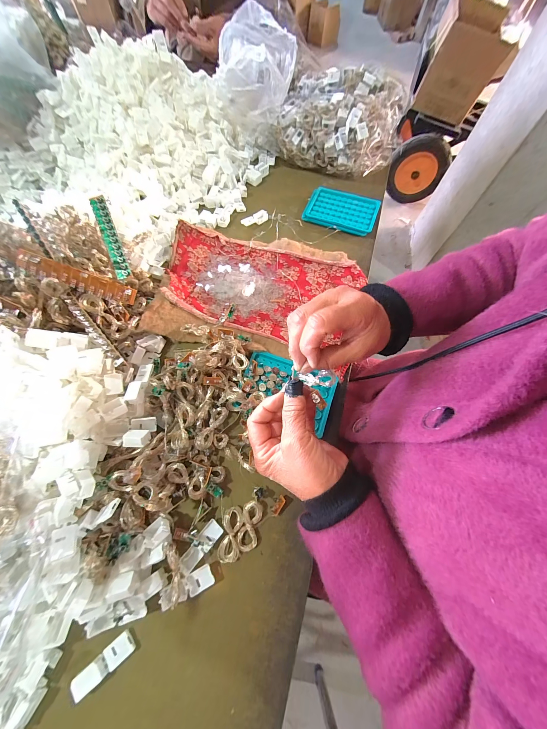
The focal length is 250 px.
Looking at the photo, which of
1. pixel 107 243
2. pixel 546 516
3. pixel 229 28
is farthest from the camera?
pixel 229 28

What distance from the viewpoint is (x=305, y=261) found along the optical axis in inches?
17.50

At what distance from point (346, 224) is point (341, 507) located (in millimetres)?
478

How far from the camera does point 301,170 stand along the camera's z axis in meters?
0.563

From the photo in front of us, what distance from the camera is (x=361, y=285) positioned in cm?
43.3

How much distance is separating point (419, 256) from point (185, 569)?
1534mm

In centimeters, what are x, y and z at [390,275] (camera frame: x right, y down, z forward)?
(61.4, -47.0, 132.0)

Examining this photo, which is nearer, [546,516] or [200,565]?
[546,516]

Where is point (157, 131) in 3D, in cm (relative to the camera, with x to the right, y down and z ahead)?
(-22.1, -44.3, 47.7)

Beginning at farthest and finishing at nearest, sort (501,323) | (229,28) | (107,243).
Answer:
(229,28), (107,243), (501,323)

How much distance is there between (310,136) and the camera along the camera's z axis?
19.95 inches

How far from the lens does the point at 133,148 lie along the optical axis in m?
0.483

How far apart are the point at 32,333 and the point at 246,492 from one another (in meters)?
0.311

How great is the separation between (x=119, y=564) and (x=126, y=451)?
111 millimetres

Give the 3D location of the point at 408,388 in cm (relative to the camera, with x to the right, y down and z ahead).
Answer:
(15.4, 2.7, 28.5)

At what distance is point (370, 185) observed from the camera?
567 mm

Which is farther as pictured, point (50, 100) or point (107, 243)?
point (50, 100)

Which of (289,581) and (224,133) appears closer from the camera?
(289,581)

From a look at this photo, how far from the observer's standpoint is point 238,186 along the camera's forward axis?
20.41 inches

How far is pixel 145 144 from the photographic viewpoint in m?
0.480

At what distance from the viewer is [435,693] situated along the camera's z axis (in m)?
0.173

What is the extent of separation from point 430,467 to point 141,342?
37.8 cm

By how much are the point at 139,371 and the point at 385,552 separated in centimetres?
32.6
